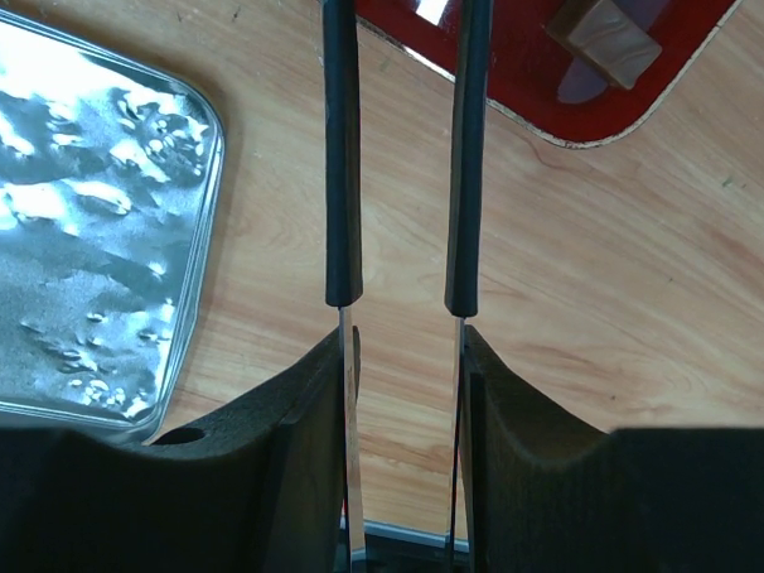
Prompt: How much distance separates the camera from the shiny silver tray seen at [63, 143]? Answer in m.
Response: roughly 0.192 m

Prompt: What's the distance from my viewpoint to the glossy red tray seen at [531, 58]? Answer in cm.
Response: roughly 19.9 cm

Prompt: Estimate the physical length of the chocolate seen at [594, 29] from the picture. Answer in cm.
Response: roughly 3.7 cm

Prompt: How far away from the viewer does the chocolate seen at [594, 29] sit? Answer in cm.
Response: roughly 18.1 cm

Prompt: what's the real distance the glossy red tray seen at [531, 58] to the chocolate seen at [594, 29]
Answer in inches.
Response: roughly 1.0 in

